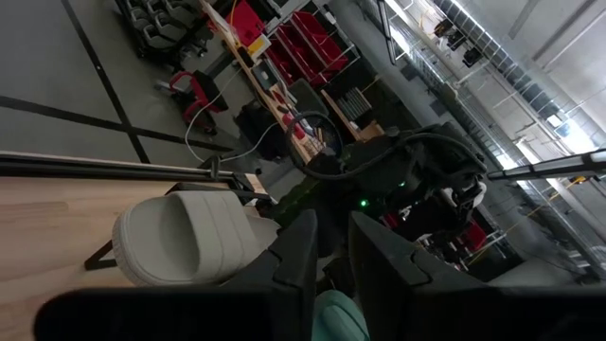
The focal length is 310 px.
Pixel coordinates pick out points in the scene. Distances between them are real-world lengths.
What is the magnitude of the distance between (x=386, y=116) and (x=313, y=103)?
2.17 m

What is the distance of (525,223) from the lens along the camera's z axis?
13.715 feet

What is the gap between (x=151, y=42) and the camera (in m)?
2.86

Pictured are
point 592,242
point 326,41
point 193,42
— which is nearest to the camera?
point 193,42

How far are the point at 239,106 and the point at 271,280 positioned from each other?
3315 millimetres

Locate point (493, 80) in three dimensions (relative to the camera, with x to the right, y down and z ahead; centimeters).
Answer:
(230.2, -112.4, 369.9)

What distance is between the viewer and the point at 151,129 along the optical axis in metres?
2.31

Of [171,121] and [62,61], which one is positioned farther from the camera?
[171,121]

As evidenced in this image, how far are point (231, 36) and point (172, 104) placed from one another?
85.2 cm

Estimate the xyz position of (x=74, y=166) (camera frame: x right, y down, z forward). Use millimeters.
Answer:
(-343, -10, 451)

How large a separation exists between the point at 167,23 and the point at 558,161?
3.79 m

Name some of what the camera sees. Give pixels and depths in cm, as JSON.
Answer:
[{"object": "grey slide", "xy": [181, 238], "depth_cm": 28.8}]

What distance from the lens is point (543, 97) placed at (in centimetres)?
308.9

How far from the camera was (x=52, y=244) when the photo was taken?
0.37 meters

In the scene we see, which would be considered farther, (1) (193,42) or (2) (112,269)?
(1) (193,42)

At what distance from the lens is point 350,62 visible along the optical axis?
502.0cm

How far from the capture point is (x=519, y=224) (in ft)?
13.78

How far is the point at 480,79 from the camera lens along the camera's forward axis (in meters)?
3.85
